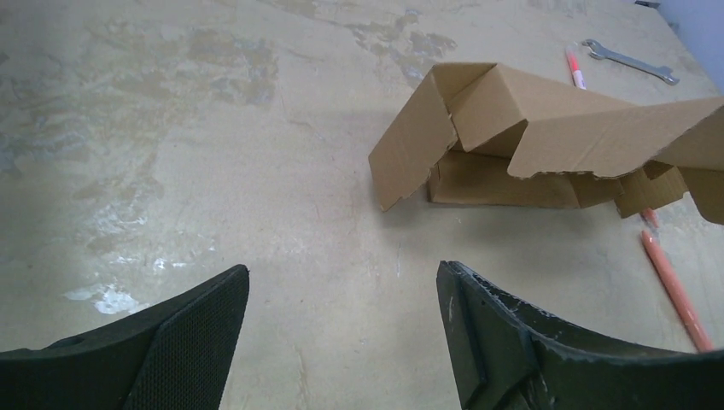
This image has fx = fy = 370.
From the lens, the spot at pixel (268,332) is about 22.0 cm away.
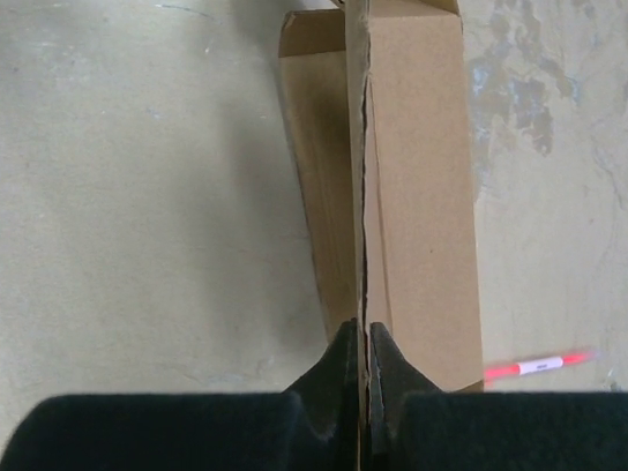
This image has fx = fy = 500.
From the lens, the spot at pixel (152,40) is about 26.8 cm away.
